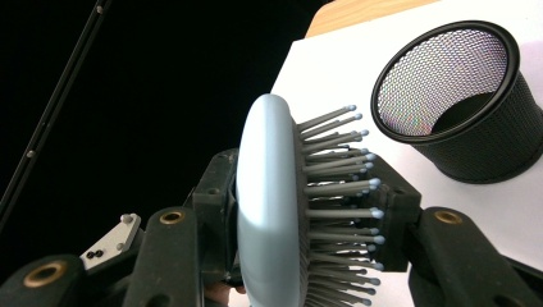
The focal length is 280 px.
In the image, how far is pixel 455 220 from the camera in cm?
6.9

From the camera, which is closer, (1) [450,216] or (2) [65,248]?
(1) [450,216]

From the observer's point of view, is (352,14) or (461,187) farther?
(352,14)

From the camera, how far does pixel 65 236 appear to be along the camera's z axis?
3.336ft

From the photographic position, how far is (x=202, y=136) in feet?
4.089

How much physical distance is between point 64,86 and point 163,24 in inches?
16.03

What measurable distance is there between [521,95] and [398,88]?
0.077 m

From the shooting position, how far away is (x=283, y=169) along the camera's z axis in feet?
0.241

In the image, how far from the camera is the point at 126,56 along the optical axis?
3.304 feet

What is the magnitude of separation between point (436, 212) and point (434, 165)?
218mm

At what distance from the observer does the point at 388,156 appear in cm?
30.3

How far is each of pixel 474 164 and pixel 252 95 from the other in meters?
1.214

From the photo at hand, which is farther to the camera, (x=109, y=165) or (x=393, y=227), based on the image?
(x=109, y=165)

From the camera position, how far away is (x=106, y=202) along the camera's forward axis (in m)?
1.076

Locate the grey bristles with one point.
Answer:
(340, 192)

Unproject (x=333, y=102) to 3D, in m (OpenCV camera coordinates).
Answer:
(0.092, -0.074, 0.409)

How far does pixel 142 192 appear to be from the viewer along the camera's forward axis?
45.23 inches

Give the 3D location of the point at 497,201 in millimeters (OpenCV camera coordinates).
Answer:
(174, 37, 212)
